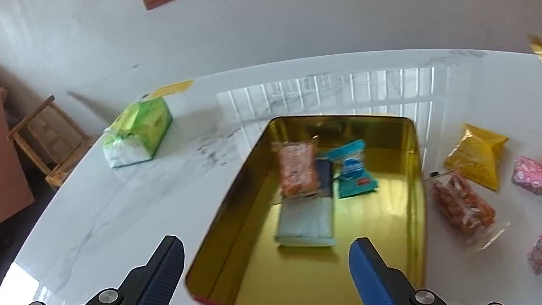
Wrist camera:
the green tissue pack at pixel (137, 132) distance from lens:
42.9 centimeters
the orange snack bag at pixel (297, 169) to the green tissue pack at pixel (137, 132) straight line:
29.2 centimeters
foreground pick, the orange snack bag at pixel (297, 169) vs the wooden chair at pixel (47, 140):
The orange snack bag
